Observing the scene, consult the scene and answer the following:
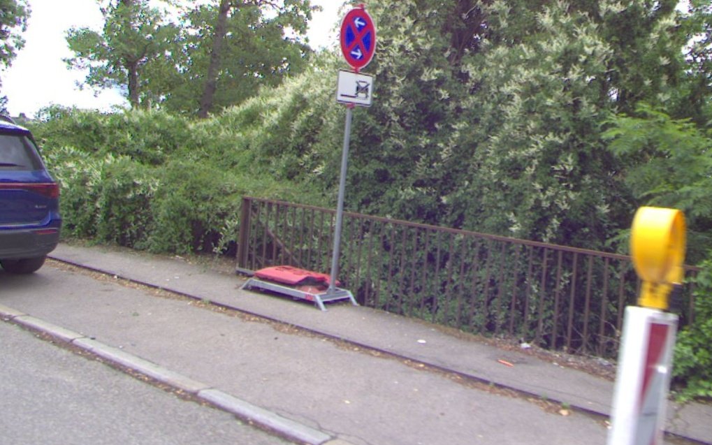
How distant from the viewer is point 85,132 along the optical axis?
11.4m

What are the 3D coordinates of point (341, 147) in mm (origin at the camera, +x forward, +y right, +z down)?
(10137, -200, -1063)

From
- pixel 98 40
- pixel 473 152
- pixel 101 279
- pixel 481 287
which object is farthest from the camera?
pixel 98 40

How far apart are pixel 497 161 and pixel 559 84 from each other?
1180mm

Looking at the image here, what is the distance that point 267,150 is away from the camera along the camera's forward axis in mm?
11744

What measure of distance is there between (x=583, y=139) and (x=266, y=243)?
404 centimetres

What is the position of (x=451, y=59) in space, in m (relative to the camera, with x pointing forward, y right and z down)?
(10.85, 1.54, -2.52)

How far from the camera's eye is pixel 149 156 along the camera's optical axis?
469 inches

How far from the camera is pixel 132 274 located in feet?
26.9

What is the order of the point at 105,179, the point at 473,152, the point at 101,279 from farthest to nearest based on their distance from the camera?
1. the point at 105,179
2. the point at 473,152
3. the point at 101,279

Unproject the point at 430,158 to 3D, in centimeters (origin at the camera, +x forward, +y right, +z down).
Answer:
(979, 107, -88)

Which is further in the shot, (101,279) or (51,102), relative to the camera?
(51,102)

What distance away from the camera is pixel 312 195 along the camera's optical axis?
949cm

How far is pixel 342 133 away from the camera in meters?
10.0

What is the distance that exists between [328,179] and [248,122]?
3843 millimetres

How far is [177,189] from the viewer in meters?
9.73

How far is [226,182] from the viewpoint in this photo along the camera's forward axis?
10.2m

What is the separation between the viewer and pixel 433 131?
10.2 meters

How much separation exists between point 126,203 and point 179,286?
99.3 inches

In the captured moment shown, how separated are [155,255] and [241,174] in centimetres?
241

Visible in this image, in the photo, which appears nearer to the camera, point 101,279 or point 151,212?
point 101,279

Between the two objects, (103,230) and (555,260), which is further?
(103,230)

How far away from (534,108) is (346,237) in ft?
10.1
